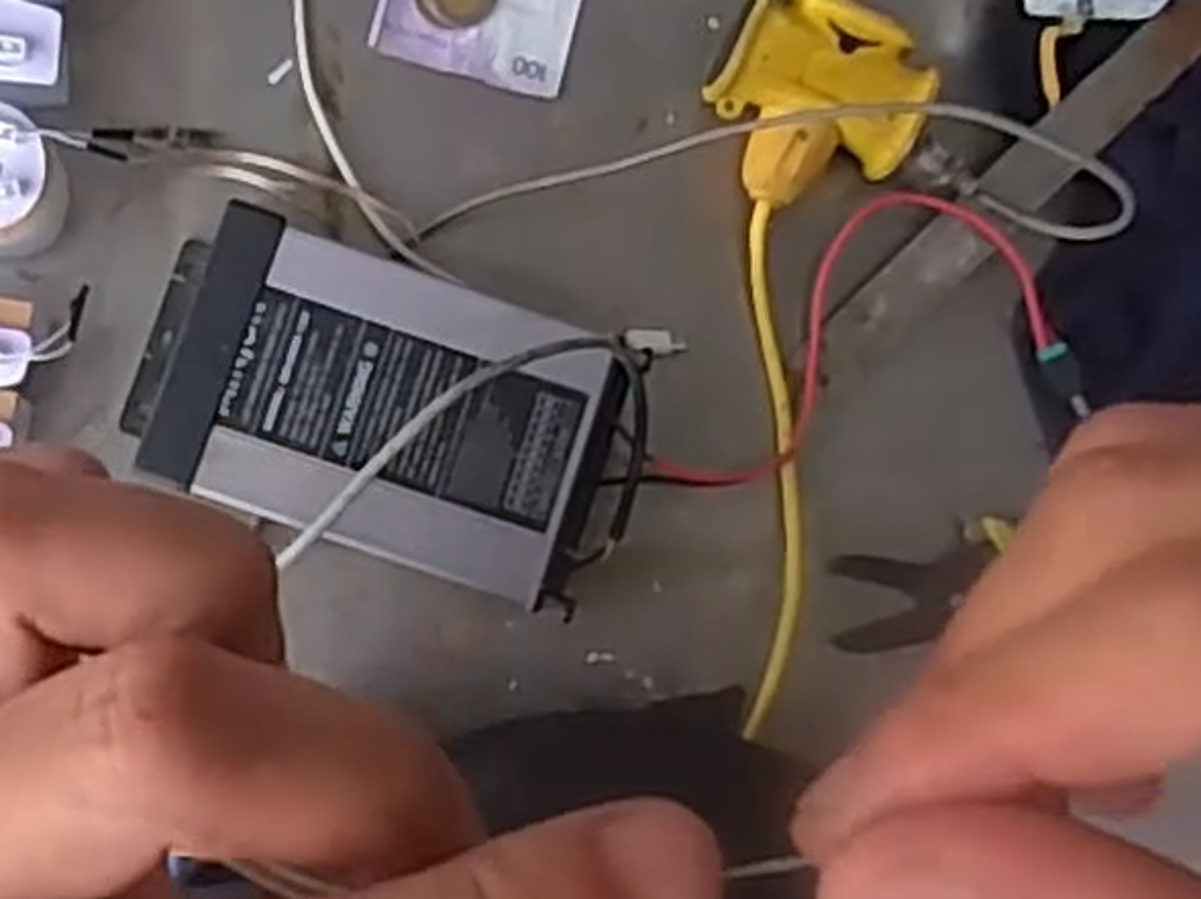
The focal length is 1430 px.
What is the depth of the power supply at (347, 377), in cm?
56.2
